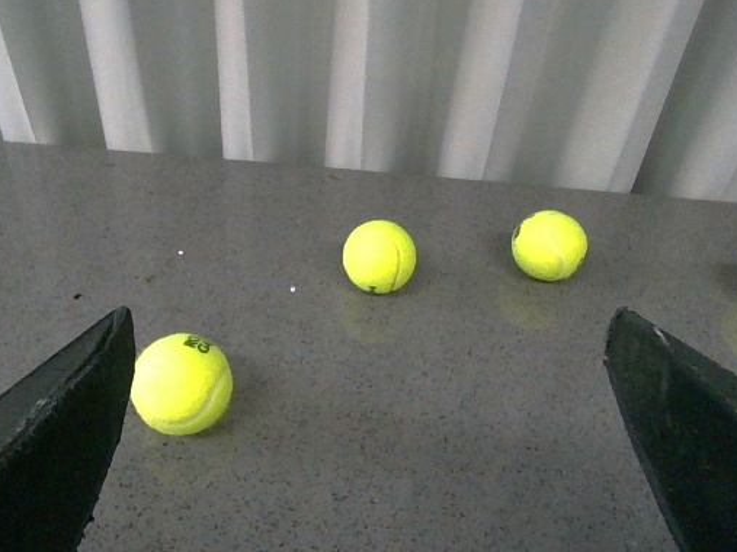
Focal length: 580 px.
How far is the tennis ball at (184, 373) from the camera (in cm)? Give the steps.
Real span ~ 6.4 cm
Edges: (173, 434), (192, 335)
Span in the image = sqrt((192 - 173)**2 + (434 - 335)**2) = 101 px
Distance = focal length * real span / span in the image = 580 * 6.4 / 101 = 36.8 cm
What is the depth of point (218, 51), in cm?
68.0
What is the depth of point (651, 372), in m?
0.088
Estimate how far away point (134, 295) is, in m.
0.517
